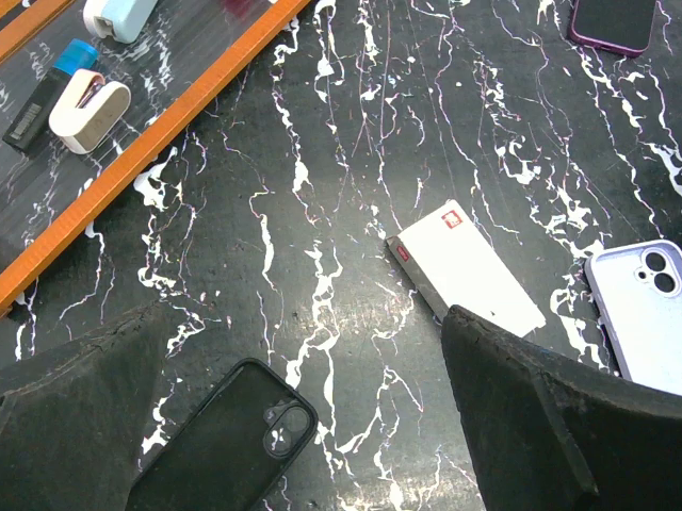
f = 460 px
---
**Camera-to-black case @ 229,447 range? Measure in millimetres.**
322 mm

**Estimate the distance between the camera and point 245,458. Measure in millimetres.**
321 mm

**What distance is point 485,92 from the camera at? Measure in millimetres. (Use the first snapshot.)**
423 mm

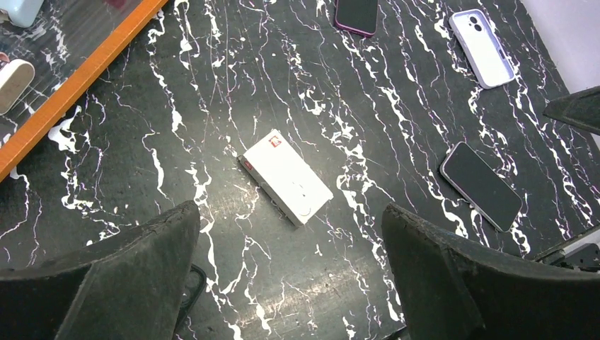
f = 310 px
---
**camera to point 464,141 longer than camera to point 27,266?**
yes

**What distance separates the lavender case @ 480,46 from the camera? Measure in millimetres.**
557 mm

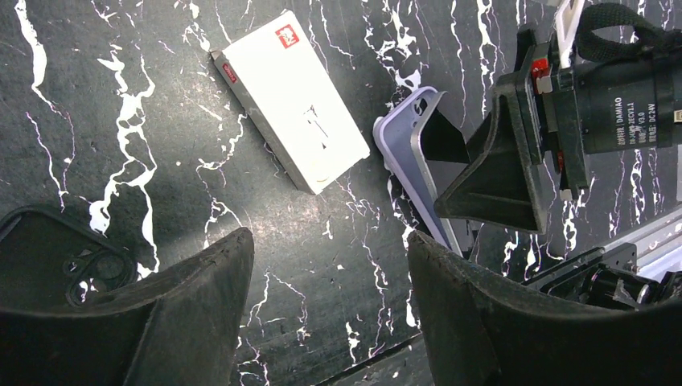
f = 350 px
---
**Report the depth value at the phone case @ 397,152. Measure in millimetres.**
303 mm

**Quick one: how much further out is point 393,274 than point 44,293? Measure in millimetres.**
115 mm

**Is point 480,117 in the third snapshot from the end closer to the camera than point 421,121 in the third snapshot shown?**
no

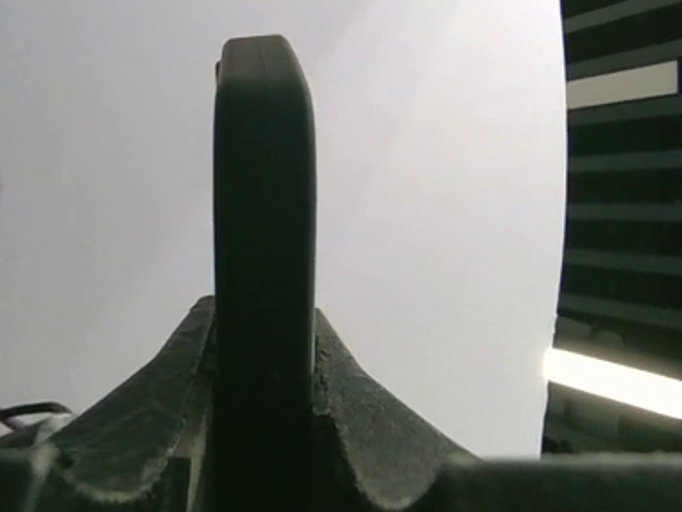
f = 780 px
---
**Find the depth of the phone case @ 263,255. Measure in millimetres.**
92 mm

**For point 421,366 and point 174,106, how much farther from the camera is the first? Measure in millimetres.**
147 mm

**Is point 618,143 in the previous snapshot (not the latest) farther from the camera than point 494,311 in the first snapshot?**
no

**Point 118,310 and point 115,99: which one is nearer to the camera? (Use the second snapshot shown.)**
point 118,310

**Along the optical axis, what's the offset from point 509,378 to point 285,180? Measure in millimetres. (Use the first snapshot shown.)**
284 mm

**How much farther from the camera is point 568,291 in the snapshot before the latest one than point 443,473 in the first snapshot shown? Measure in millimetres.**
108 mm

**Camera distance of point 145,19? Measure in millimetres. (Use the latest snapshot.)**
778 mm

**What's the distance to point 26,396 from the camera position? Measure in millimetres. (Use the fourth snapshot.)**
757 mm

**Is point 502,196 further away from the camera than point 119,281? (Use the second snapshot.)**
yes

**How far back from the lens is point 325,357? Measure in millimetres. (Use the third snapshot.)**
301 mm

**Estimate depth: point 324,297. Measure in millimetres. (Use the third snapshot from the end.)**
380 mm

